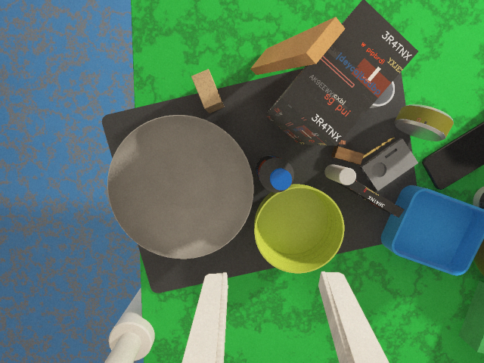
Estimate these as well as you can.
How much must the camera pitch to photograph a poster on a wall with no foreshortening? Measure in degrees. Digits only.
82

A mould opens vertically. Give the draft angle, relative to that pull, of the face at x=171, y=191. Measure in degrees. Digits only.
90

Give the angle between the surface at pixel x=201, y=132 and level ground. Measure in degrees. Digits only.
41

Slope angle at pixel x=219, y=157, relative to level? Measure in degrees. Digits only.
29

